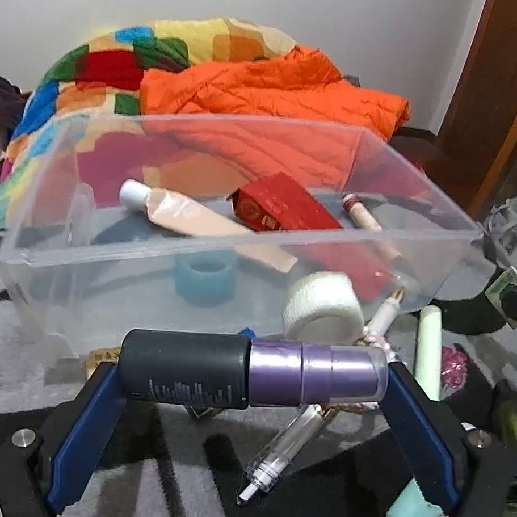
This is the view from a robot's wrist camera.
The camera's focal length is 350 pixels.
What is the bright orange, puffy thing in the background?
It looks like a quilted piece of fabric, such as a padded jacket or blanket.

To grasp the blue tape roll at (206, 277), what opening width is needed? Answer in a sentence.
My estimate is 28 mm.

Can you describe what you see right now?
My gripper is holding a small black and purple bottle in front of a clear bin with a few items in it, with more small things lying on a grey and black patterned cloth and colourful bedding behind.

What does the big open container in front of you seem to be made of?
It seems to be made of clear plastic.

